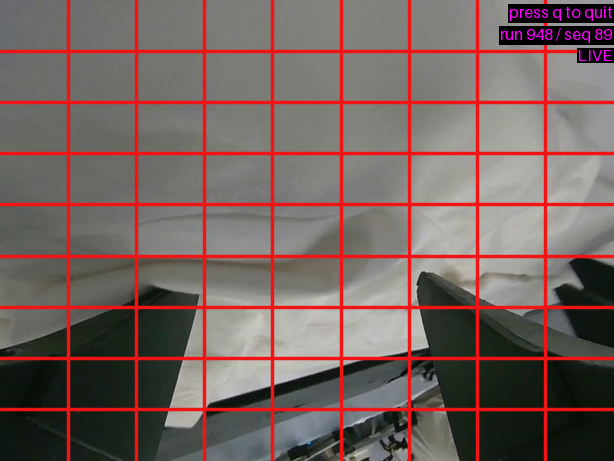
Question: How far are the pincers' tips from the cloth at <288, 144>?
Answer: approximately 6.0 cm

